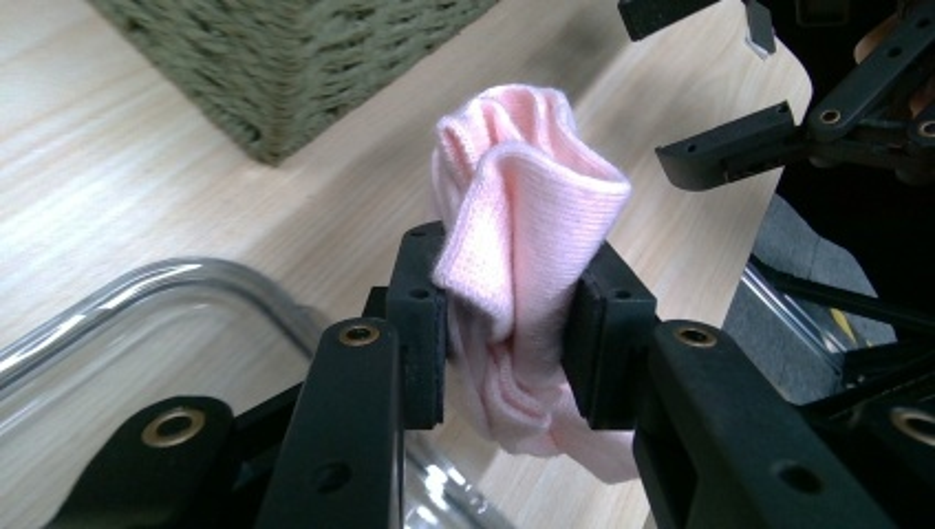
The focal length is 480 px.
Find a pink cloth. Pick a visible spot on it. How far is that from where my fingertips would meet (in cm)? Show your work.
Where the fingertips would meet: pixel (510, 292), depth ≈ 11.2 cm
Pink cloth: pixel (530, 195), depth ≈ 8.4 cm
Forward = object depth - fingertip depth = 8.4 - 11.2 = -2.8 cm
Right of the fingertips ≈ 0.1 cm
Down from the fingertips ≈ -1.9 cm
Straight-line distance = √(forward² + right² + down²) = √((-2.8)² + 0.1² + (-1.9)²) = 3.4 cm
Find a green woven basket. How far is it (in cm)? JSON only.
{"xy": [276, 62], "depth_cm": 11.6}
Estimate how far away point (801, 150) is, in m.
0.149
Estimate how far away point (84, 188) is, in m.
0.135
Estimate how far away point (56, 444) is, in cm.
11.3
